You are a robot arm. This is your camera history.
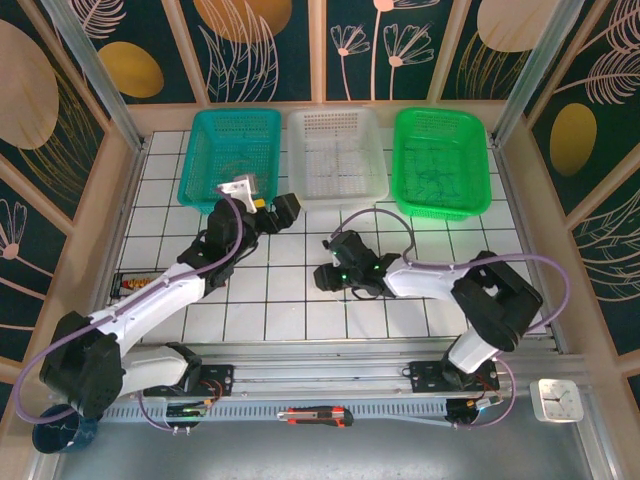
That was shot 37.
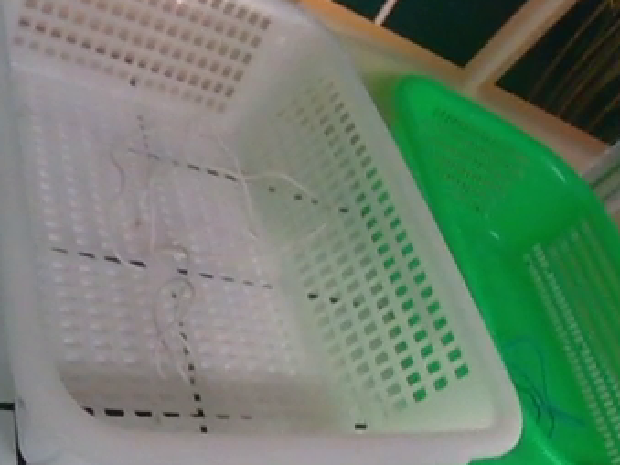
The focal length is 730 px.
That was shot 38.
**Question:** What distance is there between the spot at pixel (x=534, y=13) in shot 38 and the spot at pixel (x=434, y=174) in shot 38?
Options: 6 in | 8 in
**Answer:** 8 in

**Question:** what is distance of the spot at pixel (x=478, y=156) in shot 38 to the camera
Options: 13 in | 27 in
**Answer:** 27 in

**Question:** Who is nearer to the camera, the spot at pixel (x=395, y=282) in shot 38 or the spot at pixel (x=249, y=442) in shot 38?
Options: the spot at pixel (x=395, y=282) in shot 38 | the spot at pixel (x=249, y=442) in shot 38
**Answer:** the spot at pixel (x=249, y=442) in shot 38

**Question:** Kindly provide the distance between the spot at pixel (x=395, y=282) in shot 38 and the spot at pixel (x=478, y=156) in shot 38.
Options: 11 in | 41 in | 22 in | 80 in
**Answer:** 11 in

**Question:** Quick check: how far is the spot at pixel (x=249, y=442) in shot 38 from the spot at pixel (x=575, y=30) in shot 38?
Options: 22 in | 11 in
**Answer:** 22 in

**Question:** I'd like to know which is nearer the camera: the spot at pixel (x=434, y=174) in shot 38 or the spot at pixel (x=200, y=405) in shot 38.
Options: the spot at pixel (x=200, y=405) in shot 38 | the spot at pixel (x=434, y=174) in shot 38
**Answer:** the spot at pixel (x=200, y=405) in shot 38

